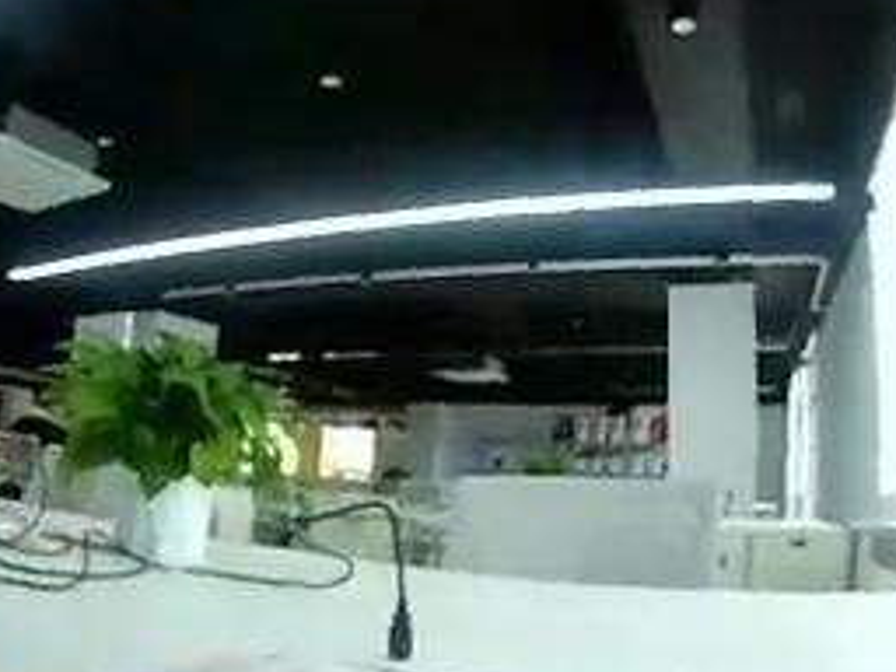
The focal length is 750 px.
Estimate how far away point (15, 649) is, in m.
0.42
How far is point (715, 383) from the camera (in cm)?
507.2
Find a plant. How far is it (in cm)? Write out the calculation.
Pixel: (162, 411)
Opposite edges: (165, 337), (170, 484)
Span in pixels = sqrt((170 - 165)**2 + (484 - 337)**2) = 147 px
True span ~ 19.5 cm
Depth = focal length * true span / span in pixels = 750 * 19.5 / 147 = 99.5 cm
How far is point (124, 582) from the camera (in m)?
0.74
